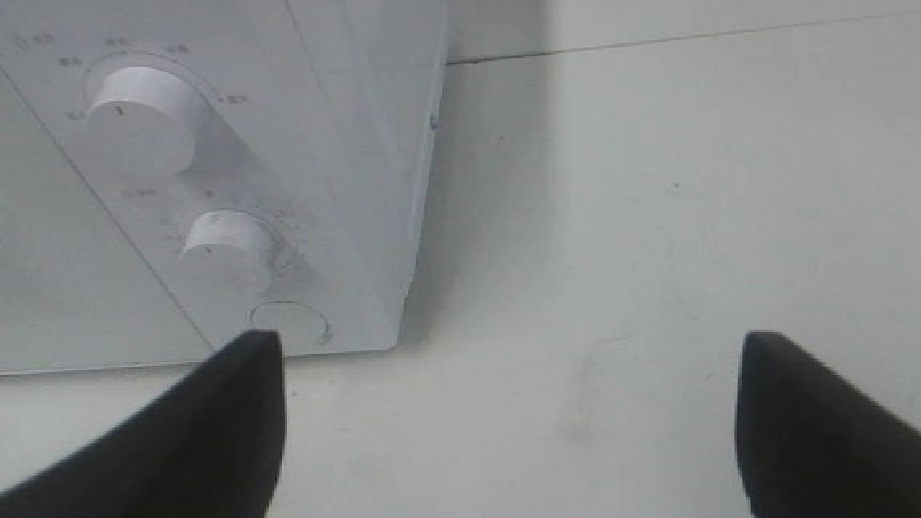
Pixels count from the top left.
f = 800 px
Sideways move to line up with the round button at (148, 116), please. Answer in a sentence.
With respect to the gripper tips, the lateral displacement of the round button at (148, 116) is 119 mm to the left.
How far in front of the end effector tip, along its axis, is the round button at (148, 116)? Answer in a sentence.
The approach depth from the fingertips to the round button at (148, 116) is about 161 mm.
